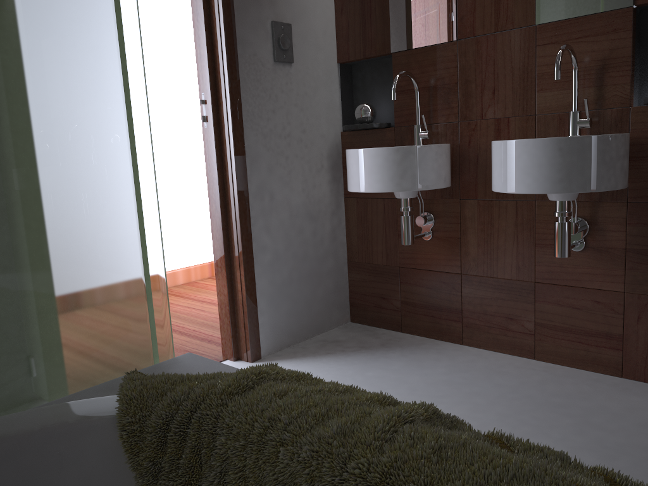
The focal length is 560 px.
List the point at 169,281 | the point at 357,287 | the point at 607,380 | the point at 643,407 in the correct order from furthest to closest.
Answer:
1. the point at 169,281
2. the point at 357,287
3. the point at 607,380
4. the point at 643,407

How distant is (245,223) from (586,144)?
4.23 ft

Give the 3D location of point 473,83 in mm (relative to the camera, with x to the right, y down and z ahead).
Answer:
(589, -632, 2219)

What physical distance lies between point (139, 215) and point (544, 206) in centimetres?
155

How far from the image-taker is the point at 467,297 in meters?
2.39

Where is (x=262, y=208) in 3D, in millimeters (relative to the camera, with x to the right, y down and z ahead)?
(-258, -145, 2367)

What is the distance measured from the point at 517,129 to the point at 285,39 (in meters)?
1.03

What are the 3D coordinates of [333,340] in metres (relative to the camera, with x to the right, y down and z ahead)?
(0.04, 0.45, 2.60)

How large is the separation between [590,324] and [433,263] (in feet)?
2.22

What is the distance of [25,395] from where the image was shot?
0.99 m

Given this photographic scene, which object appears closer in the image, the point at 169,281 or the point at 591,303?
the point at 591,303

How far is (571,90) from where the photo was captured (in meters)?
1.98

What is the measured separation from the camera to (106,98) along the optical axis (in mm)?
1061

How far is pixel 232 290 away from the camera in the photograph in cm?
237

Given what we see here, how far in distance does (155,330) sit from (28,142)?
0.44 m

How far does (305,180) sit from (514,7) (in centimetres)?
109

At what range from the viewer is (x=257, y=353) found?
2397mm

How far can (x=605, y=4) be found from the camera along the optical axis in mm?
1863

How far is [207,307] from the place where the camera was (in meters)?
3.27

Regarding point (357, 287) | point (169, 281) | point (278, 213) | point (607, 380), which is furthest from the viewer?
point (169, 281)

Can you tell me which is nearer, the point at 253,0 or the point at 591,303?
the point at 591,303

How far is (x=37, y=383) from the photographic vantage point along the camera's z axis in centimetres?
100
